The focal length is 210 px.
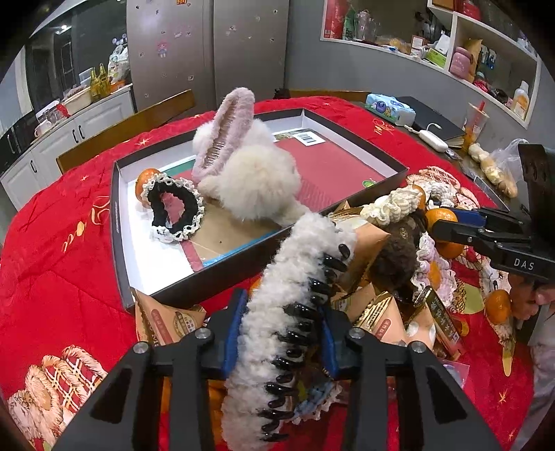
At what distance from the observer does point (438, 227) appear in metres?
0.153

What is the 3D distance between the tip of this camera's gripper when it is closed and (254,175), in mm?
77

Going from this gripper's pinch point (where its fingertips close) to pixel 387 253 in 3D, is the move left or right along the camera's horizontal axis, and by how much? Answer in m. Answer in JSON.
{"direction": "right", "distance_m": 0.065}

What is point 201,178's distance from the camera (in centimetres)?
21.2

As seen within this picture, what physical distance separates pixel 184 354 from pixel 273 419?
4.8cm

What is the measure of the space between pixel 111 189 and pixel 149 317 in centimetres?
15.7

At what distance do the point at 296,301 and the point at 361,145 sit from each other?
26.1 cm

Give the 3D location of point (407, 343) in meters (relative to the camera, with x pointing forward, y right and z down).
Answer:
(0.089, 0.070, 0.057)

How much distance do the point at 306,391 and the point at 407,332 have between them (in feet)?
0.228

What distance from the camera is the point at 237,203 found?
0.143m

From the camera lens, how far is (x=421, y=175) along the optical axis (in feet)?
0.929

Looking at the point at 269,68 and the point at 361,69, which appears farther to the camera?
the point at 269,68

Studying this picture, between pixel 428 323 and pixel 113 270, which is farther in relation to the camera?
pixel 113 270

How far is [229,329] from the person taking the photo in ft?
0.273

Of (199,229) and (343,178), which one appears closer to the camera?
(199,229)

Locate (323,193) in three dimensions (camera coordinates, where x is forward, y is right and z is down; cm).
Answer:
(22.2, 5.0, -4.7)

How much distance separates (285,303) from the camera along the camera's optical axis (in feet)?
0.269

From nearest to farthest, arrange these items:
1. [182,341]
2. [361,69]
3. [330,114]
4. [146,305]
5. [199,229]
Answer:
[182,341] < [146,305] < [199,229] < [330,114] < [361,69]

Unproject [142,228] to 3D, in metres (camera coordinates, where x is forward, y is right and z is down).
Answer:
(0.183, -0.136, -0.009)

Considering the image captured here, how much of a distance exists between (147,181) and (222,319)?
17.3 centimetres

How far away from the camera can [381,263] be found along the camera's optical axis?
116mm

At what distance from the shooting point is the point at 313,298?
0.084 m

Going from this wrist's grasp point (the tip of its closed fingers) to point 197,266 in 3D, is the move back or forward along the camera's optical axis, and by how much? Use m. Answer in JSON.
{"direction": "forward", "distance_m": 0.024}

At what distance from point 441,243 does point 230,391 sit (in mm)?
225

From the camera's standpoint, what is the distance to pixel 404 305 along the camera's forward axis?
12.4 centimetres

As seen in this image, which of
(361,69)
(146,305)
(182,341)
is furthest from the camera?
(361,69)

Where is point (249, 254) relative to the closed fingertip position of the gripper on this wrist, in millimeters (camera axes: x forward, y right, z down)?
(7, -18, -24)
